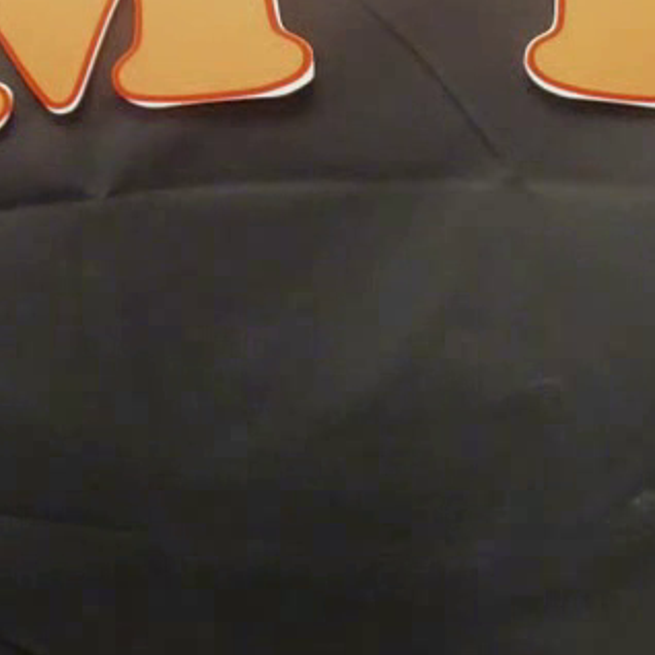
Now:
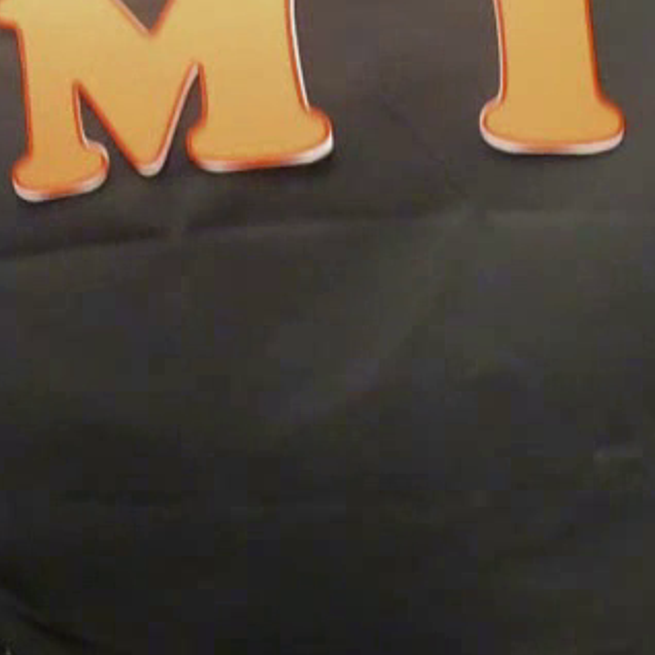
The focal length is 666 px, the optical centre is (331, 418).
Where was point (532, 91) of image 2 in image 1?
[598, 25]
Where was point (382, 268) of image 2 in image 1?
[375, 246]
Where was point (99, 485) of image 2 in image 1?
[21, 500]
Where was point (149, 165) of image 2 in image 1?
[63, 102]
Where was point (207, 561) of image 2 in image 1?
[148, 593]
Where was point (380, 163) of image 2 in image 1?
[382, 107]
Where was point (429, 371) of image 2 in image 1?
[432, 387]
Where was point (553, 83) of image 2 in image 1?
[627, 17]
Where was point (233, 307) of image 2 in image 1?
[174, 292]
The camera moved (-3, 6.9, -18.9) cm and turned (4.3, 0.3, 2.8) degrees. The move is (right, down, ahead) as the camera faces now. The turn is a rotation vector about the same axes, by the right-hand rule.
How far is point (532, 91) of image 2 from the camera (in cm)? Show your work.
Match in image 1: (598, 25)
Lens distortion: too large to triangulate
Depth by eye ≈ 61.3 cm
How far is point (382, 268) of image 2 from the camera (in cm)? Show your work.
Match in image 1: (375, 246)
Lens distortion: too large to triangulate
Depth by eye ≈ 70.5 cm
